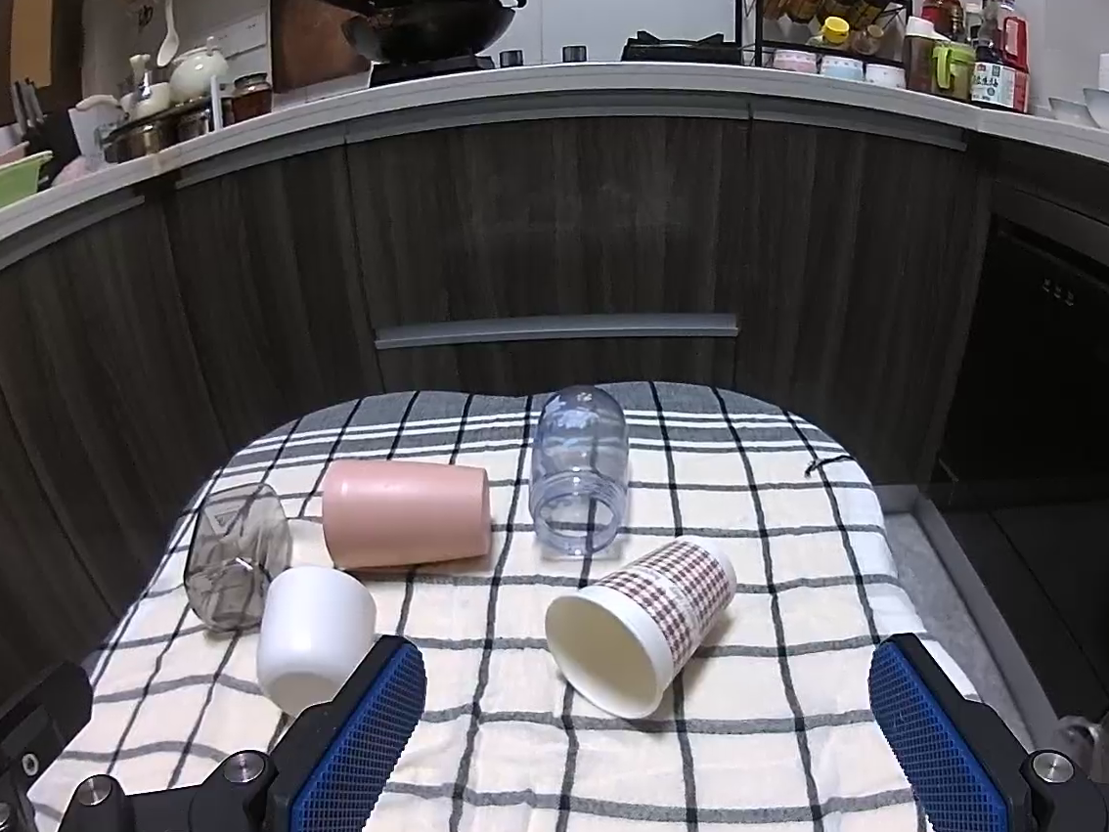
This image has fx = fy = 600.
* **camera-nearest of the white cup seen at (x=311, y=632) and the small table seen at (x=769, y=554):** the white cup
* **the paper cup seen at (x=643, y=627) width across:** 6.0 cm
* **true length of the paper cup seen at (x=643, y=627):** 10.2 cm
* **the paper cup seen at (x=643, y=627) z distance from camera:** 26.5 cm
